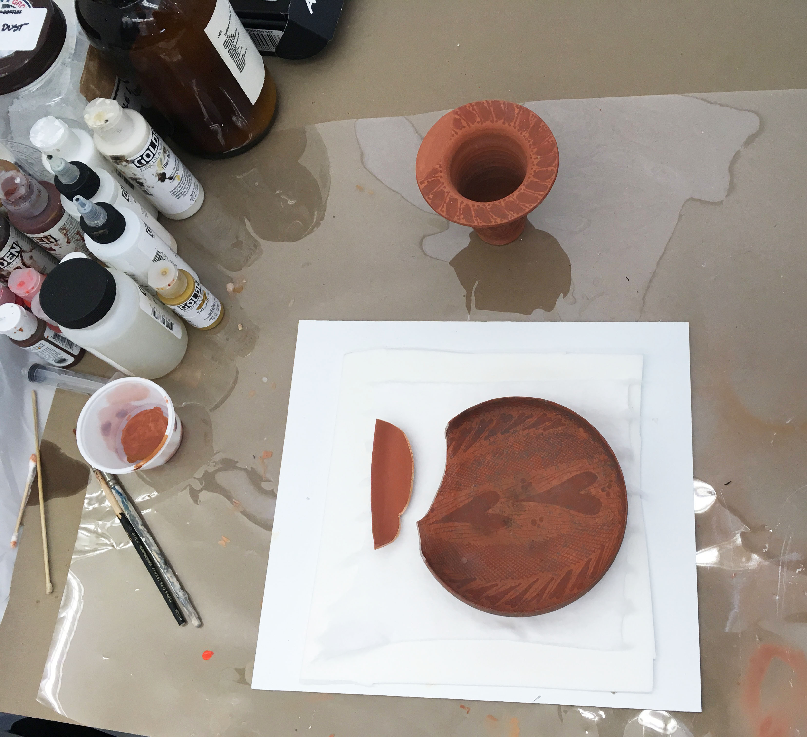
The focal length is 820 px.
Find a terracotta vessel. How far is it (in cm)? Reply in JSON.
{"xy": [524, 508], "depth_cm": 55.8}
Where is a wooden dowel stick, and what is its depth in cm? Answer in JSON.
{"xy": [42, 496], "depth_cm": 62.9}
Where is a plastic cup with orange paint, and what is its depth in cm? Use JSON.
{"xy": [128, 426], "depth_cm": 61.4}
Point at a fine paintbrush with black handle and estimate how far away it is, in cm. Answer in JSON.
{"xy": [141, 550], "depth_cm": 60.0}
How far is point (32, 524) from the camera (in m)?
0.630
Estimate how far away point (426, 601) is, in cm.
56.5
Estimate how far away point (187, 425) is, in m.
0.634
